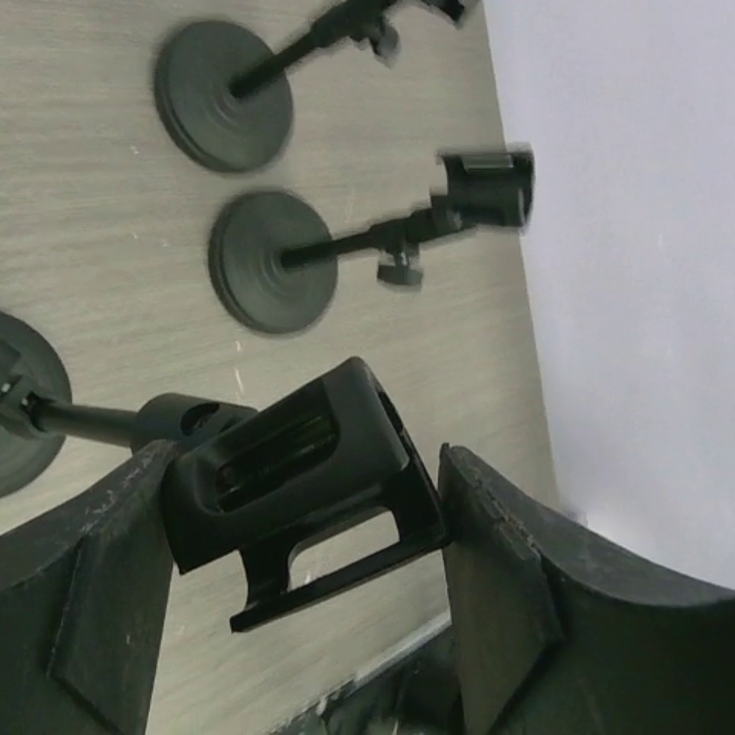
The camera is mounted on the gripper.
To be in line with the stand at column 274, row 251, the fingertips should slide 1.1 inches to the left.
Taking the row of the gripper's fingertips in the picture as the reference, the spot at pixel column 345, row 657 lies below it.
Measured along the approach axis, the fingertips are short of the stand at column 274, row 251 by 11.9 inches.
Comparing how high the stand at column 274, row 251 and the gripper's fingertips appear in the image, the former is higher.
